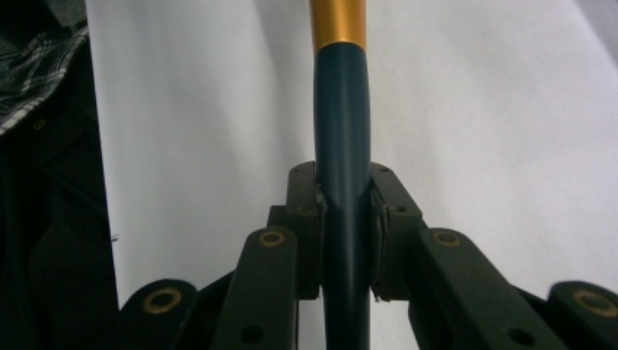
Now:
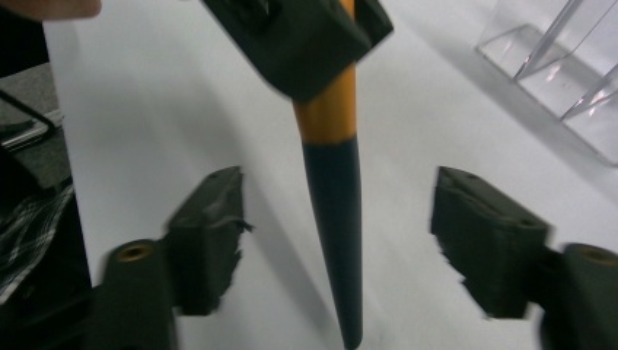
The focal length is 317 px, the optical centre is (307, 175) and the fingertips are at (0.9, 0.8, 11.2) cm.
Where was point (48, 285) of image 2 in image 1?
[57, 122]
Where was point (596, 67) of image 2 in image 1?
out of view
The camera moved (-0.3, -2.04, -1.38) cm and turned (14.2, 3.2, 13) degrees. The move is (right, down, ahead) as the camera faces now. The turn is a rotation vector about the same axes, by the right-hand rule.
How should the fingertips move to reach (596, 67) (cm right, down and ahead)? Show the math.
In image 1: out of view, so can't triangulate
Depth: about 21.8 cm
Right of the camera = (x - centre x) * depth / focal length = (596 - 307) * 21.8 / 317 = 19.9 cm
Down from the camera = (y - centre y) * depth / focal length = (67 - 175) * 21.8 / 317 = -7.4 cm
Offset = (right, down, depth) - fingertips = (19.9, -7.4, 21.8) - (0.9, 0.8, 11.2) = (19.0, -8.2, 10.6) cm
Between the fingers? no
